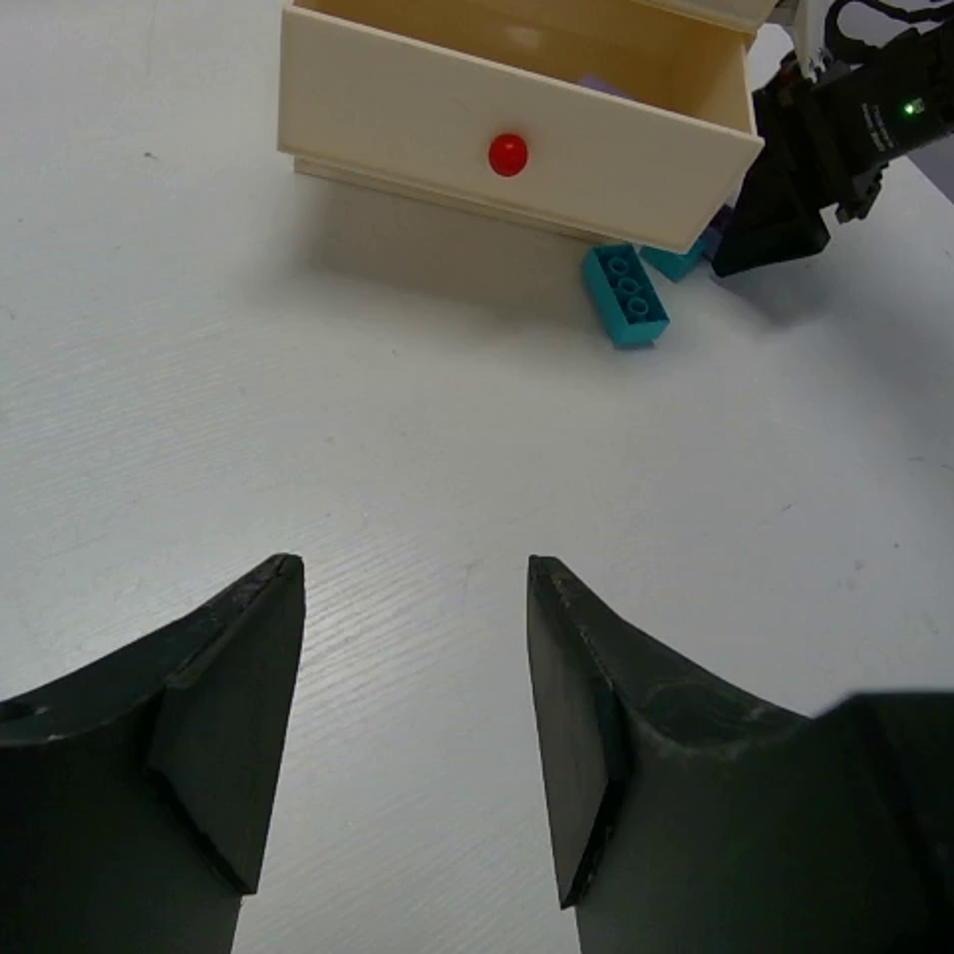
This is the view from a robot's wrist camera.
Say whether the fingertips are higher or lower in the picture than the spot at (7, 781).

In the picture, the fingertips appear higher than the spot at (7, 781).

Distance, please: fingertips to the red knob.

11.2 in from the fingertips.

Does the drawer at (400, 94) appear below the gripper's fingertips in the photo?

No.

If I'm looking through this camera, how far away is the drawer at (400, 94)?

Around 14.0 in.

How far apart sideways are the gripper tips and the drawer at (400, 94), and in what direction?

0.6 in left to line up with the drawer at (400, 94).

